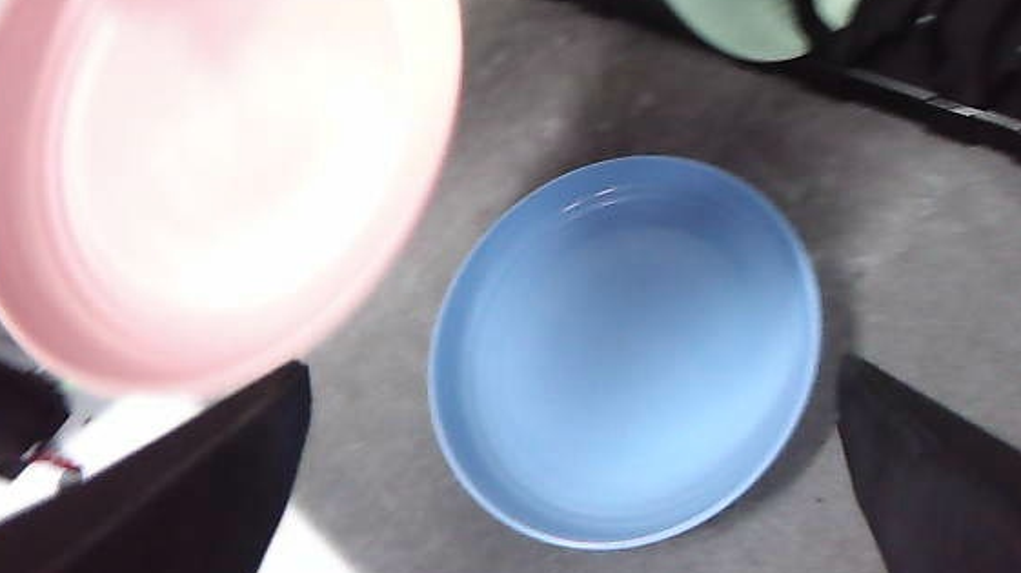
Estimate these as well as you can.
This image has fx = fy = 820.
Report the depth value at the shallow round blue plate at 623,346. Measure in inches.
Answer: Approx. 16.3 in
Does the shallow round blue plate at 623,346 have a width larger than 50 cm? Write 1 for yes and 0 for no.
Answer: 0
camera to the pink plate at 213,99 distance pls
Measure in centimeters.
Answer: Approx. 29.8 cm
